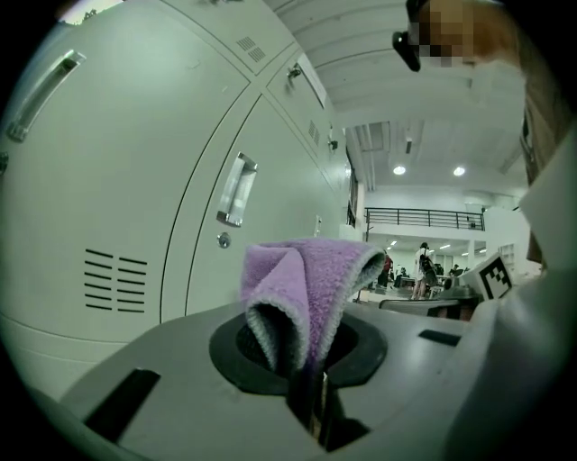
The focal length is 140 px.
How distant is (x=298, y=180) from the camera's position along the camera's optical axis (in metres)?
0.316

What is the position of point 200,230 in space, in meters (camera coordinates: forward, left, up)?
(0.146, 0.108, 0.000)

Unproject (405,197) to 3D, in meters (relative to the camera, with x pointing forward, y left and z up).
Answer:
(4.375, -4.499, 1.281)

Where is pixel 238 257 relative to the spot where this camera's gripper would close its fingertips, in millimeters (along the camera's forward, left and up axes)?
(84, 87, 13)

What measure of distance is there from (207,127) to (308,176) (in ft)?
0.889

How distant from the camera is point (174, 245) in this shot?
0.121 meters

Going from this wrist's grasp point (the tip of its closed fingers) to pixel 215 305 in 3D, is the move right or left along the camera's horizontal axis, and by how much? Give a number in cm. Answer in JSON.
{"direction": "left", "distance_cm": 11.3}

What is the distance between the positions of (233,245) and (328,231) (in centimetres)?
40.0

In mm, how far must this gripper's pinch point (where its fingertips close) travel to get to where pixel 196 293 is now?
133

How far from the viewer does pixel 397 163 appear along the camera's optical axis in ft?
12.231

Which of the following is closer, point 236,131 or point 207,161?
point 207,161

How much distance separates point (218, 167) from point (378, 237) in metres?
5.860

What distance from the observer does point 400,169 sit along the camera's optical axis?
12.570ft

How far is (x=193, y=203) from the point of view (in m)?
0.136

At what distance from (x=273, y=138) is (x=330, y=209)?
0.350m

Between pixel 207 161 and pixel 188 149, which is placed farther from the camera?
pixel 207 161

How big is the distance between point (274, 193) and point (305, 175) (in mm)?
135

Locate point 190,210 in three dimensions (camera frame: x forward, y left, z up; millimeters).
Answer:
(134, 114, 23)

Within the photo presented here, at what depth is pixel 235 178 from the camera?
0.588 ft

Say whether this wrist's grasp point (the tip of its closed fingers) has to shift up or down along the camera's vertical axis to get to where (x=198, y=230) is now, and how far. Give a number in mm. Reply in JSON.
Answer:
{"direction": "up", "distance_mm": 52}

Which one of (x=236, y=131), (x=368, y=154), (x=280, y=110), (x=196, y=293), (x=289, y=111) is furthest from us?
(x=368, y=154)

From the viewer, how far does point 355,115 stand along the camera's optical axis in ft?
3.713

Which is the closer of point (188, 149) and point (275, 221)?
point (188, 149)

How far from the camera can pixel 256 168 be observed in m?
0.209

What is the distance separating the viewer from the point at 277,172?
0.251m

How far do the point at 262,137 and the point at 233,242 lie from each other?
18.7cm

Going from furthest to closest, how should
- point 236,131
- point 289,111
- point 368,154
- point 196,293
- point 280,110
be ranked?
point 368,154, point 289,111, point 280,110, point 236,131, point 196,293
